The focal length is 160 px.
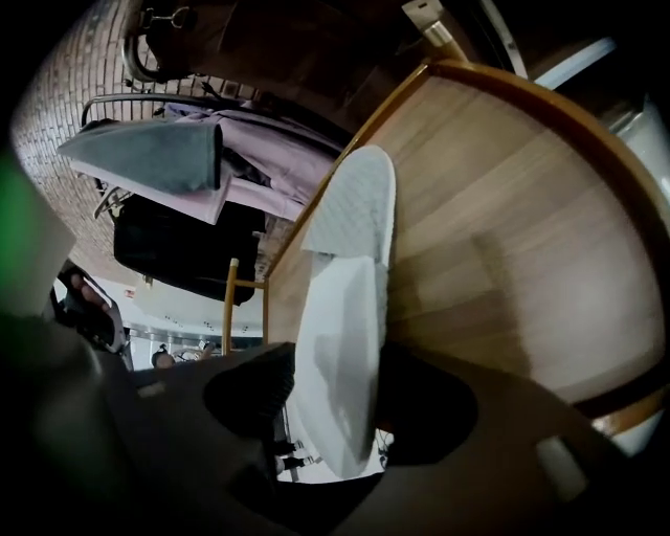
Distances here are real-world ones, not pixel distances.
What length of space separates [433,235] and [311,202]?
21.4 centimetres

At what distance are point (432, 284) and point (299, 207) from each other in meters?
0.427

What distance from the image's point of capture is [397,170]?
111 mm

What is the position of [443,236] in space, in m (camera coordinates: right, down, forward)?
(0.061, -0.018, 0.080)

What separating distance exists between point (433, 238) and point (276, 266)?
421mm

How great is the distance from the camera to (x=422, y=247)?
9.1 cm

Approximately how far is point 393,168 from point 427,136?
0.037 metres

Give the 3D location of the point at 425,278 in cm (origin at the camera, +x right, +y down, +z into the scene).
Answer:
(5.3, 0.7, 8.7)

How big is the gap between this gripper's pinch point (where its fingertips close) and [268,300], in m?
0.442

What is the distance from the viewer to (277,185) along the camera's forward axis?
0.363m

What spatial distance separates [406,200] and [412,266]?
0.160 ft

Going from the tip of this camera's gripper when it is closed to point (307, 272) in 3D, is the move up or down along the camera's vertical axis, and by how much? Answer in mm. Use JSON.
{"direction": "up", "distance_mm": 44}

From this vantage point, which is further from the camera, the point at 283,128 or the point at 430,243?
the point at 283,128

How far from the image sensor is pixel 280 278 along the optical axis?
1.311 ft

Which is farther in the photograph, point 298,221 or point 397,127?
point 298,221

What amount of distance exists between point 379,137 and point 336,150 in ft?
0.683

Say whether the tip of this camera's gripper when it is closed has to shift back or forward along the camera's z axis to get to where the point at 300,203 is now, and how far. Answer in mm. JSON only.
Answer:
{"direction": "forward", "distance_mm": 317}

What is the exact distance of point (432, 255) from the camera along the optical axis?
0.085m

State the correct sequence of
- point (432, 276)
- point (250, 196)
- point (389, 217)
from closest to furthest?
point (432, 276)
point (389, 217)
point (250, 196)

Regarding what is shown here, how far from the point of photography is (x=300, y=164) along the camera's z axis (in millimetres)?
288

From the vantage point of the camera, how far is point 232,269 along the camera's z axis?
0.473 m

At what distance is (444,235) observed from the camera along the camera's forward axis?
0.262ft

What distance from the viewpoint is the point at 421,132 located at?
9.4 centimetres

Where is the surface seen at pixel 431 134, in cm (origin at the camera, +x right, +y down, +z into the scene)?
(7.0, -9.8, 8.6)

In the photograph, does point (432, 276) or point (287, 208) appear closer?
point (432, 276)

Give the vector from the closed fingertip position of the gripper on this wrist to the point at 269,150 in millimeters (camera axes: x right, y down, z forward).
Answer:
(-129, -289, 157)

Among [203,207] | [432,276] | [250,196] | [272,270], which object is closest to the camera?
[432,276]
